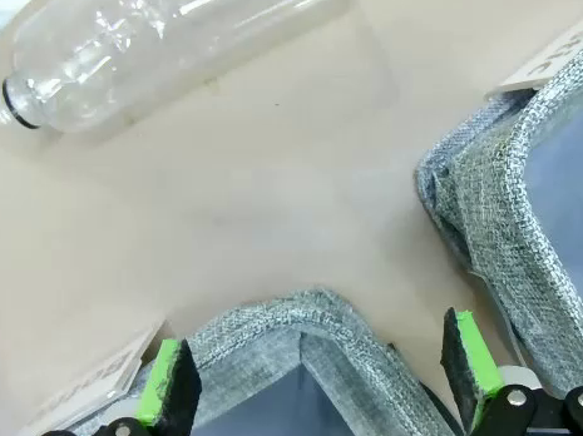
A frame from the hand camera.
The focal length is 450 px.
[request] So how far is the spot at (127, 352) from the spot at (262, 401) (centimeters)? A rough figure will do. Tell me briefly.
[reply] roughly 8cm
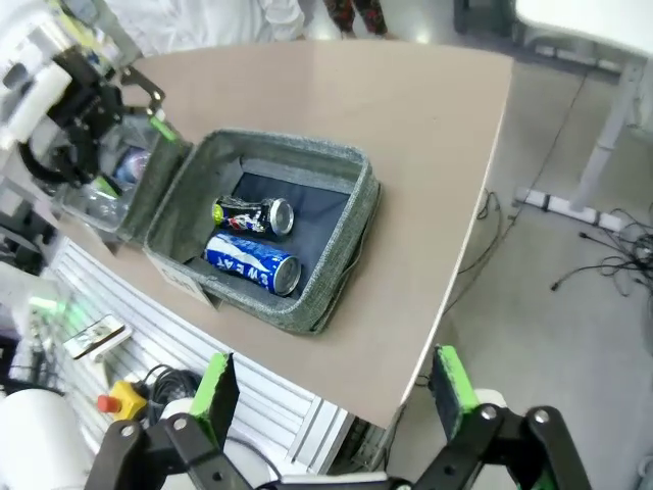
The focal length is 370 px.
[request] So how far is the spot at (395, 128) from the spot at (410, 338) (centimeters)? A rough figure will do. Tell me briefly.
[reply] roughly 31cm
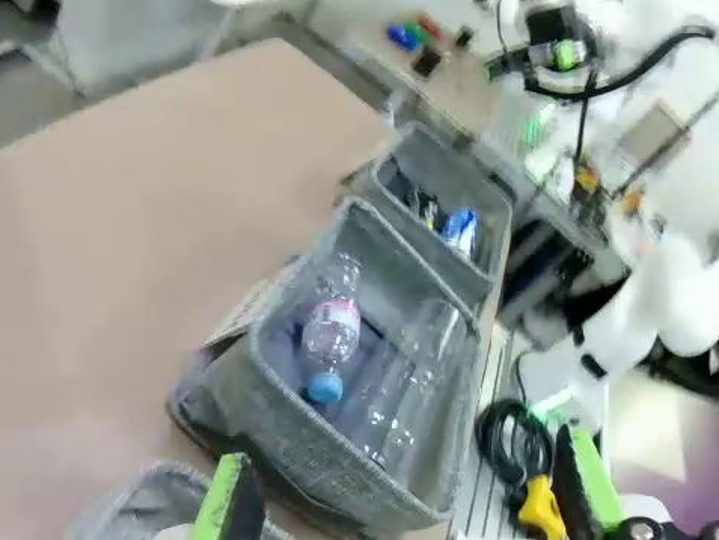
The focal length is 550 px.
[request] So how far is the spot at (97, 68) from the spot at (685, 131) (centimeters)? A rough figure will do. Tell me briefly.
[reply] roughly 242cm
